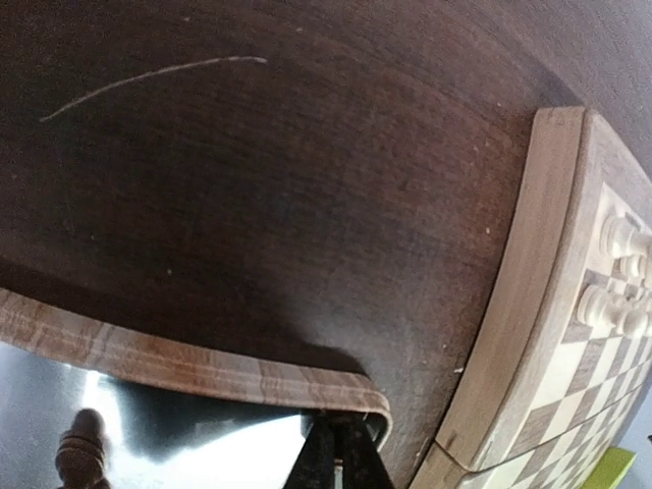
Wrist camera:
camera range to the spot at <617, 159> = 10.0 cm
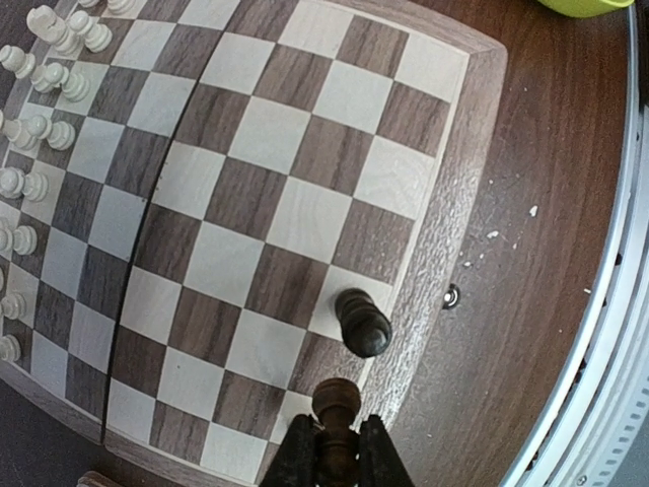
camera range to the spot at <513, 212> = 17.6 cm
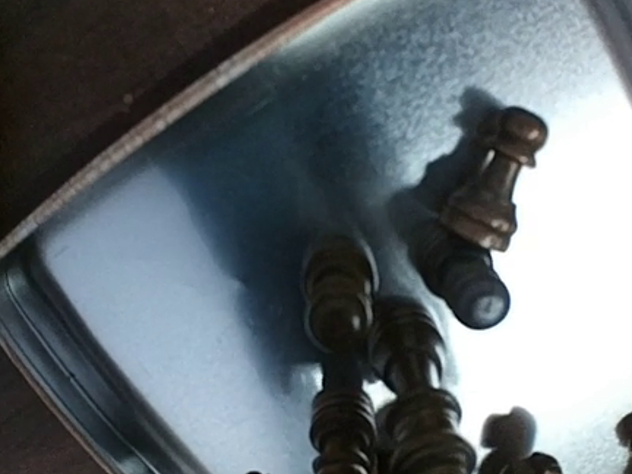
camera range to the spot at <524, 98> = 9.4 cm
